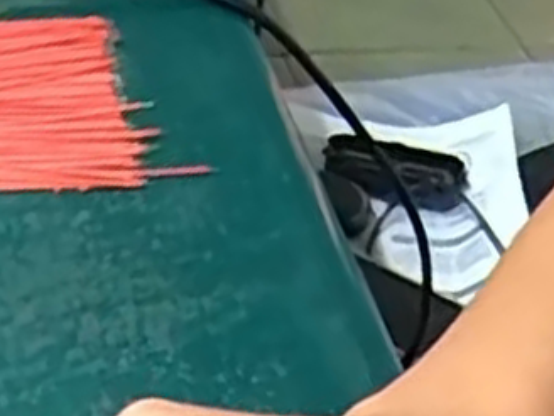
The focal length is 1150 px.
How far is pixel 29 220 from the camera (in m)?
0.376

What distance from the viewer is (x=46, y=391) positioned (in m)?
0.324

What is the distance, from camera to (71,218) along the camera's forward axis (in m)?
0.379

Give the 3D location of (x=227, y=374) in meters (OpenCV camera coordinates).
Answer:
(-0.015, 0.048, 0.335)

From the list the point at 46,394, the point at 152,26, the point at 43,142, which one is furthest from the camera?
the point at 152,26

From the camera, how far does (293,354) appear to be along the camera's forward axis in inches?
13.54

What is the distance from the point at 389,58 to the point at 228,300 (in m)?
1.745

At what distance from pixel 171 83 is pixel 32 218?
0.088 m

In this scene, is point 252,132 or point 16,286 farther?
point 252,132

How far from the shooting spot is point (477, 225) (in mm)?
946

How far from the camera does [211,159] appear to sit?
0.409m

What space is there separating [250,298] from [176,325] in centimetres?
2.6

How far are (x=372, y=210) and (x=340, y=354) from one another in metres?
0.604

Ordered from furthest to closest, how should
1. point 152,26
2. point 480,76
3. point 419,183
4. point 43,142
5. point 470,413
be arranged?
1. point 480,76
2. point 419,183
3. point 152,26
4. point 43,142
5. point 470,413

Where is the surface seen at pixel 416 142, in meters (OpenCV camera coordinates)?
(0.122, -0.057, 1.026)

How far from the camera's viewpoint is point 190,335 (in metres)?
0.346

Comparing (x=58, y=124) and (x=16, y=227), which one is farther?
(x=58, y=124)

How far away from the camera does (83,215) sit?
381 mm

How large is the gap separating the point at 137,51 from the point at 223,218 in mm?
101

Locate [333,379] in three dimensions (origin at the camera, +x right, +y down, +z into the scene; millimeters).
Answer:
(16, 50, 337)

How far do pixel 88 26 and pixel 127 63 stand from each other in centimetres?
2.8

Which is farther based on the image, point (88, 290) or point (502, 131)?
point (502, 131)

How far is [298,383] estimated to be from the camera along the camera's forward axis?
1.100ft
